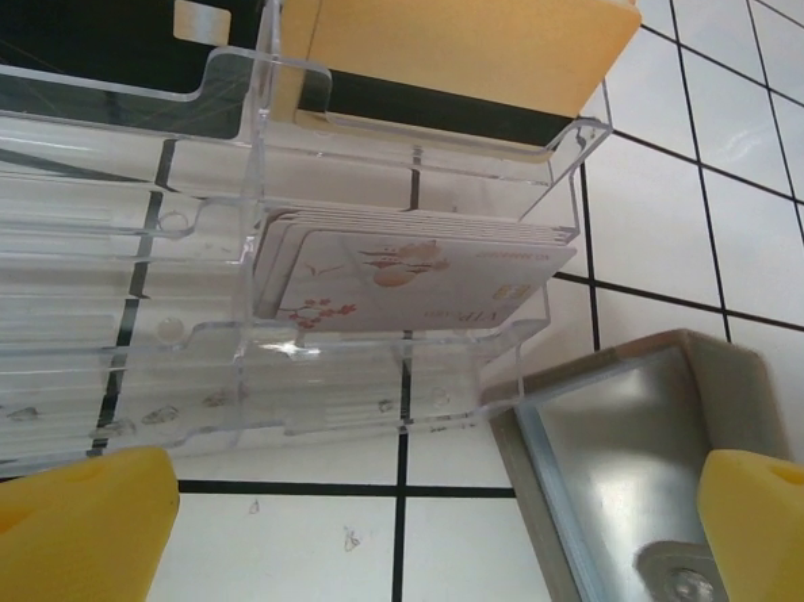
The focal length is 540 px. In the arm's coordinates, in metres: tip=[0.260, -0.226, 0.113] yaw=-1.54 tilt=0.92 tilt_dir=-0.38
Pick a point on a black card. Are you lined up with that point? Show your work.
Black card: at (130, 19)
Spot straight below the gripper: (292, 477)
Error right in the image ≈ -0.063 m
Error up in the image ≈ 0.087 m
Image right, in the arm's axes = (cos(yaw), sin(yaw)) = (cos(-1.54), sin(-1.54)) = (0.031, -1.000)
Image up, in the arm's axes = (-sin(yaw), cos(yaw)) = (1.000, 0.031)
Move = error right * image right + error up * image up = -0.063 * (0.031, -1.000) + 0.087 * (1.000, 0.031) = (0.085, 0.066) m
Target = tip + move = (0.260, -0.226) + (0.085, 0.066) = (0.345, -0.160) m
Length of the move = sqrt(0.085^2 + 0.066^2) = 0.108 m
Lined up (within 0.02 m)? 0.108 >= 0.02, so no
